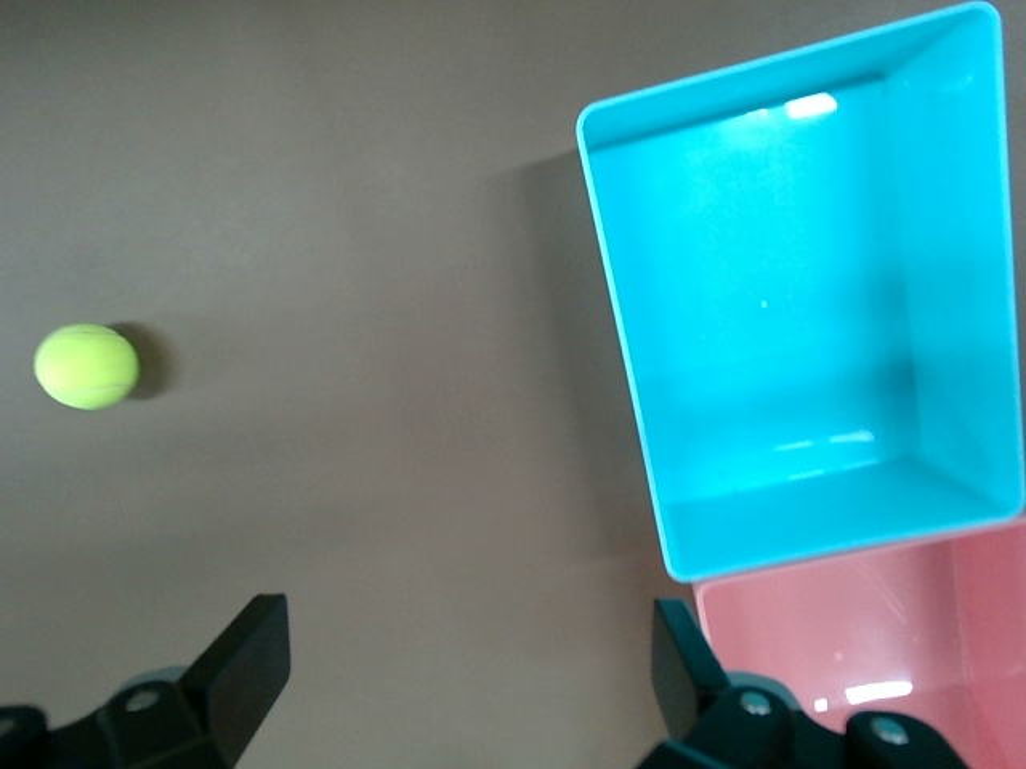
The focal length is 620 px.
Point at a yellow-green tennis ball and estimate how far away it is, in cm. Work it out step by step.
Location: (87, 364)
Opposite edges: (86, 324), (86, 409)
Size in pixels = 409 - 324 = 85 px
Real size ≈ 6.7 cm
Depth = focal length × real size / size in pixels = 620 × 6.7 / 85 = 48.9 cm
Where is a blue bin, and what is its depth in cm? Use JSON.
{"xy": [803, 220], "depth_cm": 46.7}
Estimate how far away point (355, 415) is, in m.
0.521
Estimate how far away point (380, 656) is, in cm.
57.3
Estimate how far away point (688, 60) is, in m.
0.446
